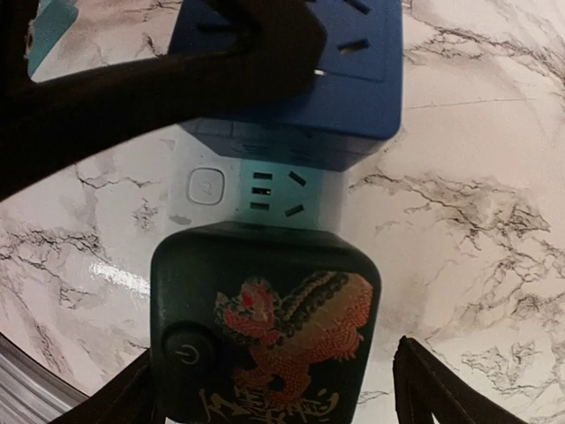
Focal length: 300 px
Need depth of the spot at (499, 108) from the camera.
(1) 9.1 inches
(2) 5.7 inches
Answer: (2) 5.7 inches
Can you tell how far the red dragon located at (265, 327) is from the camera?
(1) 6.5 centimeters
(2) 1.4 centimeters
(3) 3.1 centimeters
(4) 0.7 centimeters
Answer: (1) 6.5 centimeters
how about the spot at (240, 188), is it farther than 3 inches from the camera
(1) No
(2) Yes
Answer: (2) Yes
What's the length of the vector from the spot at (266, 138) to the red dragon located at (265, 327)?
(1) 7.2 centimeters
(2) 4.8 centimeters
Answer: (2) 4.8 centimeters
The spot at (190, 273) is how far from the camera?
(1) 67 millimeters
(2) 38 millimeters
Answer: (1) 67 millimeters
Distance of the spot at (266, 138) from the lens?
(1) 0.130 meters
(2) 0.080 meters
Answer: (2) 0.080 meters
